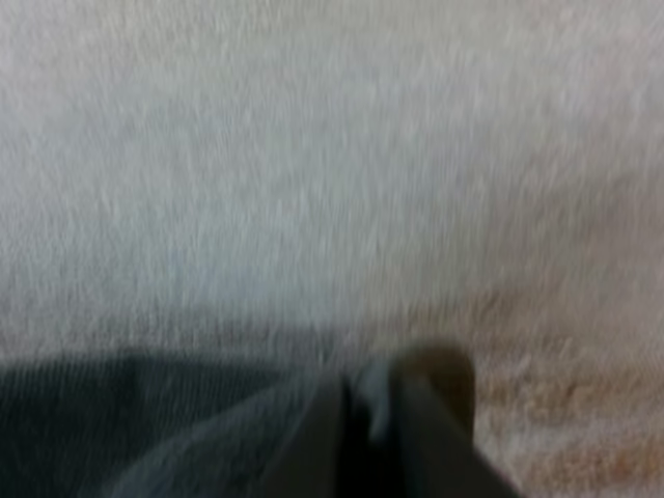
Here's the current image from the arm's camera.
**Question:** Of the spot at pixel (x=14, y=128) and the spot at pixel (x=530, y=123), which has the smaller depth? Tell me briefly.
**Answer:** The spot at pixel (x=530, y=123) is the nearer one.

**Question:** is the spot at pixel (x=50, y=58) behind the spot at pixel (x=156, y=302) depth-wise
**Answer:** yes

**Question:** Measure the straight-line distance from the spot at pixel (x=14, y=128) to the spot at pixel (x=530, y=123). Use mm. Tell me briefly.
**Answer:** About 316 millimeters apart.

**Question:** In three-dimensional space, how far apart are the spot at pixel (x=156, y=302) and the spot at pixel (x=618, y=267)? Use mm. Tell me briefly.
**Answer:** About 247 millimeters apart.

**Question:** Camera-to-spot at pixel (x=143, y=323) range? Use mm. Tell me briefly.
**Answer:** Its depth is about 355 millimeters.

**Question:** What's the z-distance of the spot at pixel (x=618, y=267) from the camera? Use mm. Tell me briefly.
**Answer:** That's 318 millimeters.

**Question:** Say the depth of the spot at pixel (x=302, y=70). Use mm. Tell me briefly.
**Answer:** The depth is 377 millimeters.

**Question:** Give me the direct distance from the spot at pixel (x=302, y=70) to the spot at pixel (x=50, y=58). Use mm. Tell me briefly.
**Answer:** Somewhere around 169 millimeters.

